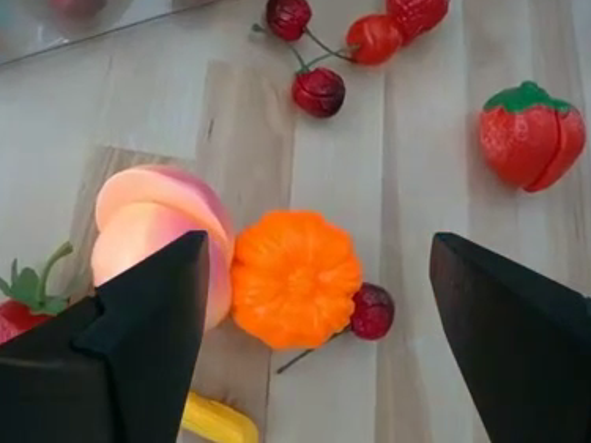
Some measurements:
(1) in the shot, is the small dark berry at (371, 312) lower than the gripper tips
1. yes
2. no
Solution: 1
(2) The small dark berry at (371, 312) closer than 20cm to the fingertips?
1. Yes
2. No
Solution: 1
